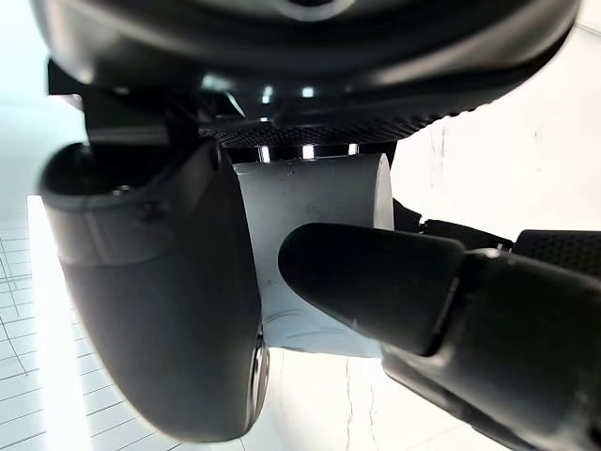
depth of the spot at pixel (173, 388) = 60 millimeters
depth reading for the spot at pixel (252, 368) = 73 millimeters
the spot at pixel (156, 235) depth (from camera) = 45 millimeters
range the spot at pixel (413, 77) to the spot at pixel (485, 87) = 14 millimeters
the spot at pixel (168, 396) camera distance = 61 millimeters
